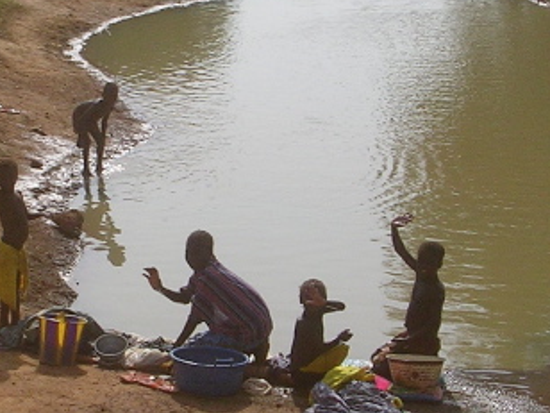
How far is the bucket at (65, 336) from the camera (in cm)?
797.7
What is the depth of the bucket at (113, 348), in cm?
816.4
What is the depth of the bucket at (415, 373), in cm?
773.4
